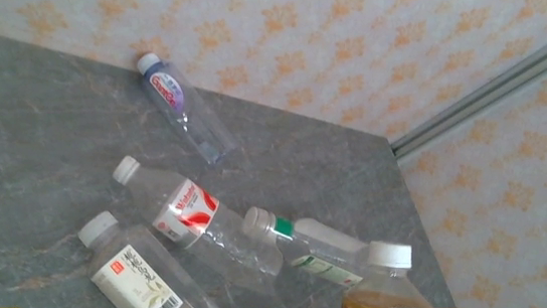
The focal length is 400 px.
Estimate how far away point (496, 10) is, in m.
0.593
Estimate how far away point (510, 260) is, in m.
0.711
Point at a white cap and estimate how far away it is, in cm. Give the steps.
Position in the image: (103, 220)
Edges: (82, 240), (111, 215)
Apparent size = sqrt((111 - 82)^2 + (240 - 215)^2) = 38 px
Actual size ≈ 3.8 cm
Distance = focal length * actual size / apparent size = 400 * 3.8 / 38 = 40.0 cm
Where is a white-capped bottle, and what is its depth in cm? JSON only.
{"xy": [132, 268], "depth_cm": 38.7}
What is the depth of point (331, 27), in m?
0.579
